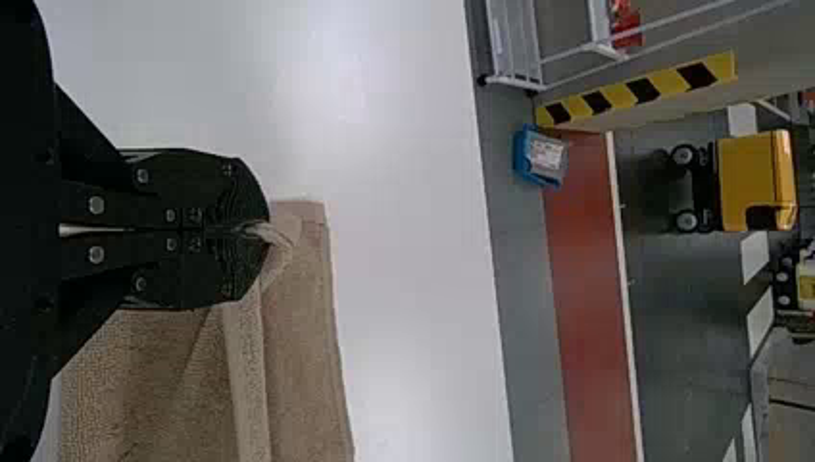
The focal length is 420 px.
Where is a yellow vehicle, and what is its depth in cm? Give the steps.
Position in the image: (742, 168)
Edges: (730, 139), (737, 231)
Size in pixels = sqrt((737 - 730)^2 + (231 - 139)^2) = 92 px
True size ≈ 70.4 cm
Depth = focal length * true size / size in pixels = 420 * 70.4 / 92 = 321.4 cm
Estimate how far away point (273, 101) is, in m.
0.32
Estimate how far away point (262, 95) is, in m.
0.32
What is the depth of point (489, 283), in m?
0.47
